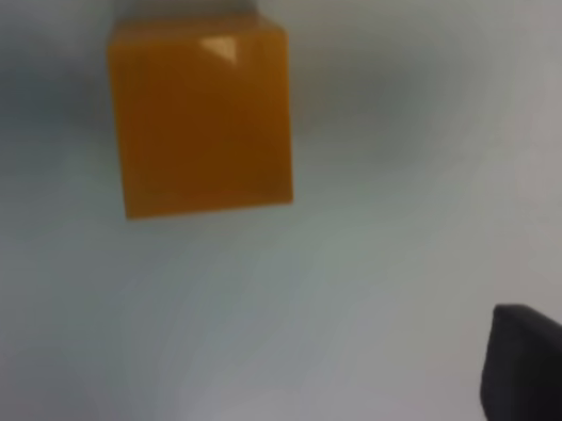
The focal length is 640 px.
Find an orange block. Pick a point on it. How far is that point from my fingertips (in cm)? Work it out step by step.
Where the fingertips would meet: pixel (244, 326), depth ≈ 12.4 cm
Orange block: pixel (201, 95), depth ≈ 14.5 cm
Ahead = object depth - fingertip depth = 14.5 - 12.4 = 2.1 cm
Right of the fingertips ≈ -0.9 cm
Down from the fingertips ≈ -4.7 cm
Total distance = √(ahead² + right² + down²) = √(2.1² + (-0.9)² + (-4.7)²) = 5.2 cm
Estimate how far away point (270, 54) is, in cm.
14.4
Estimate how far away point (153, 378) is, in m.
0.21
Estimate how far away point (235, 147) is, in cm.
14.9
